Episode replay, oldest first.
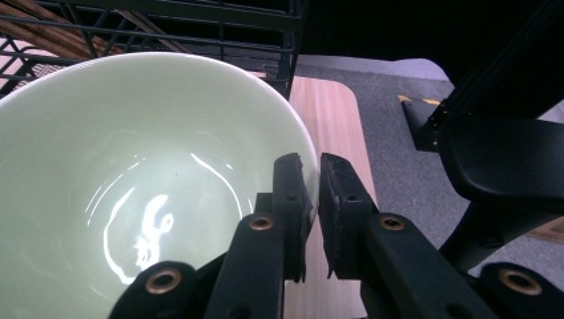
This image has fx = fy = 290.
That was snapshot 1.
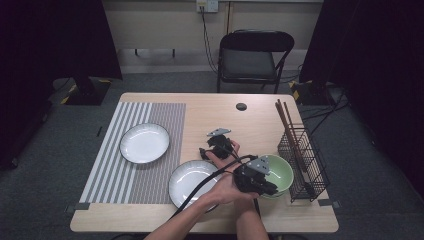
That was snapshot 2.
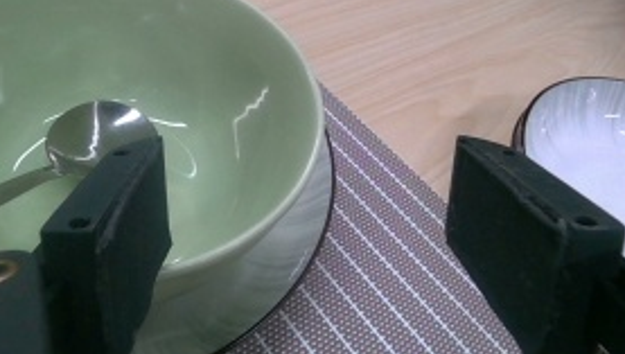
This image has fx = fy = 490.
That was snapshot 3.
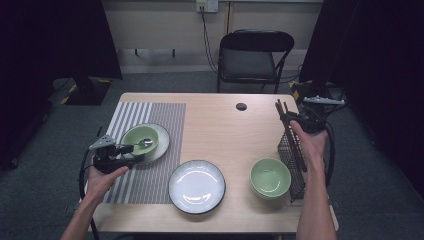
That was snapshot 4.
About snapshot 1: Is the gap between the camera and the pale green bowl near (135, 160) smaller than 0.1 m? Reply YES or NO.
NO
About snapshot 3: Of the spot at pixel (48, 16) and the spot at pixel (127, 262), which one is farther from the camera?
spot at pixel (48, 16)
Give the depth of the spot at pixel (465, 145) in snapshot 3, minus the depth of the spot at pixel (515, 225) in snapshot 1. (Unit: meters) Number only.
-0.201
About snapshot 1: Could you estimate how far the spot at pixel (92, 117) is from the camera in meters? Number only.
0.125
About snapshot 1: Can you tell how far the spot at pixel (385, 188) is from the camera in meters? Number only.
1.038
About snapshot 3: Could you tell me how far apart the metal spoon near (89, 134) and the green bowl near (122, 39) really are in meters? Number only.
0.042
